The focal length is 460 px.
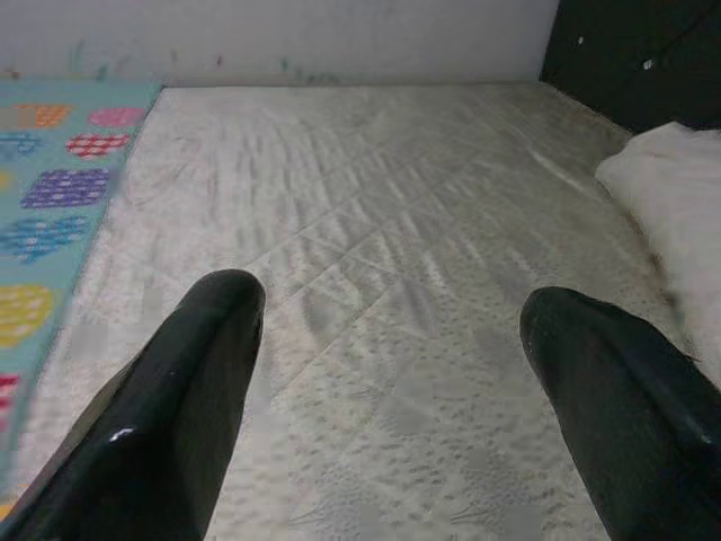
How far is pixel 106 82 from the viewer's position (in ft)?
4.057

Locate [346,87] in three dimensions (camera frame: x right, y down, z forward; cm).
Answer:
(-5.7, -56.3, 138.1)

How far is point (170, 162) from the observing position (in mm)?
925

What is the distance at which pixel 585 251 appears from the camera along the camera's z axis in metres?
0.774

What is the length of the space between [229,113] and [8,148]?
1.541ft

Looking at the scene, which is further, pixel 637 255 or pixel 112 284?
pixel 637 255

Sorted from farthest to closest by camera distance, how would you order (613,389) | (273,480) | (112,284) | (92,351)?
(112,284)
(92,351)
(273,480)
(613,389)

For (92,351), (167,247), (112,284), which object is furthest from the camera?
(167,247)

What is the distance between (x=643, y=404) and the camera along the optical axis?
2.58 inches

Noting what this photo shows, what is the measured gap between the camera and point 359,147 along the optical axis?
3.401 ft

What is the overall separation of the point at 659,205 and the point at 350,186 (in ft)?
1.752

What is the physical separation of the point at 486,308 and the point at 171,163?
0.682m

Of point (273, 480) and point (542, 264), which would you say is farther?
point (542, 264)

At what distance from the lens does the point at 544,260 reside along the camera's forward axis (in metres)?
0.743

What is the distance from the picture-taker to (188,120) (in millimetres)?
1101

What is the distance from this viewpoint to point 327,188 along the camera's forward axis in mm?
876

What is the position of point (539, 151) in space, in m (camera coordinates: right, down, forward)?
(0.419, -0.292, 1.097)

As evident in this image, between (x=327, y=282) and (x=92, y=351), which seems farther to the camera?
(x=327, y=282)

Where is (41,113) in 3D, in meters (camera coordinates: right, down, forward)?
(-0.755, -0.373, 1.056)

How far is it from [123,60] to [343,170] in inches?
30.65

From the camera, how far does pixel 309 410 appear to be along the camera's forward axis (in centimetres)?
49.6

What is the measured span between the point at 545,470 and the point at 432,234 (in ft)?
1.379

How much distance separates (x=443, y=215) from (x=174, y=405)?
2.604 feet
